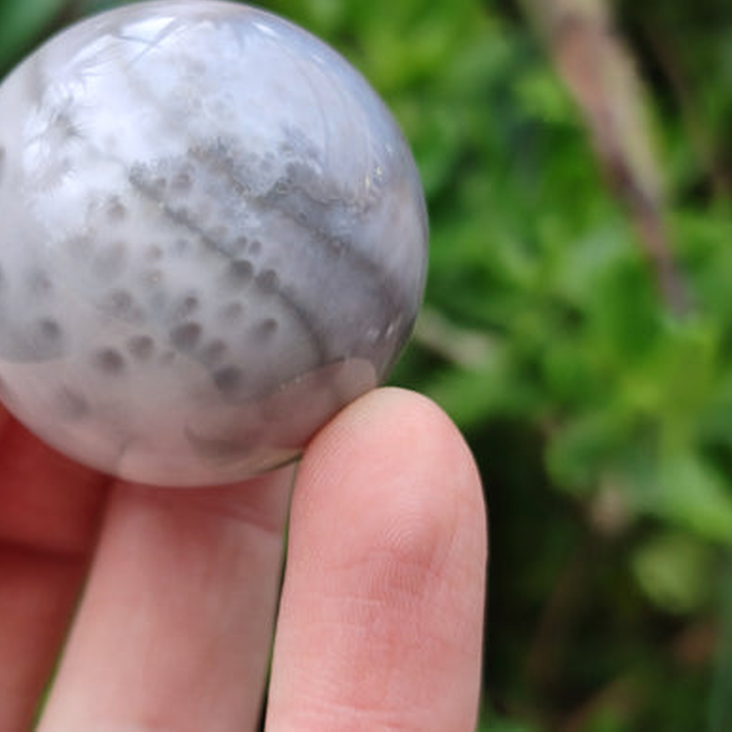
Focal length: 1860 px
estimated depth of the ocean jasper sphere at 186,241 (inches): 6.0
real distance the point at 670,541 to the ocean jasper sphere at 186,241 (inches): 3.7
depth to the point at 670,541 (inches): 8.6
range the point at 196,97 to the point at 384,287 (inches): 0.9
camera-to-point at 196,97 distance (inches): 6.1
